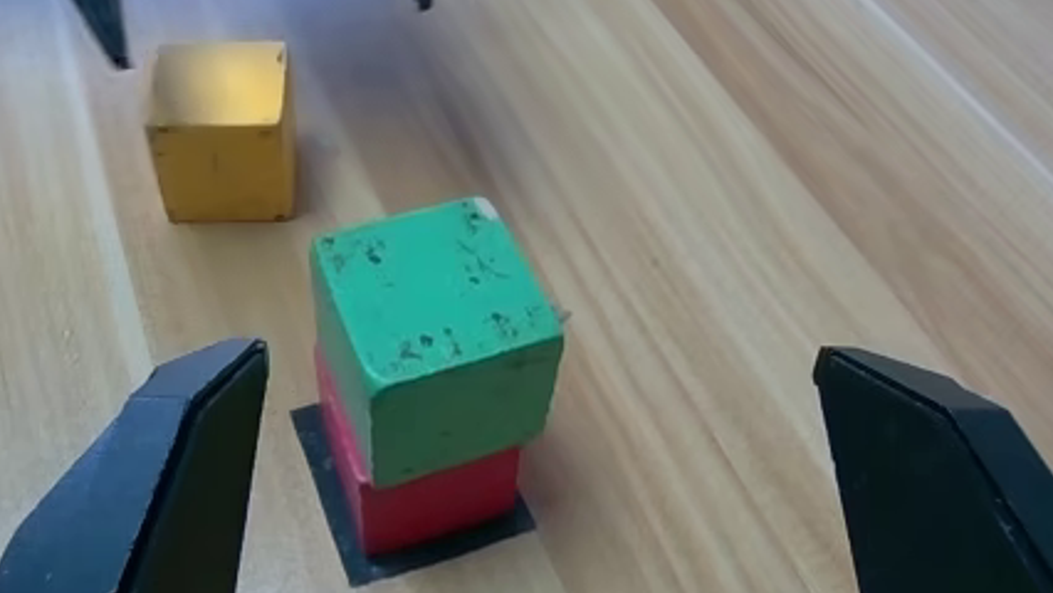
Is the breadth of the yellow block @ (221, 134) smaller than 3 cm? no
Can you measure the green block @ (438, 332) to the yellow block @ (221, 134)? roughly 12.2 cm
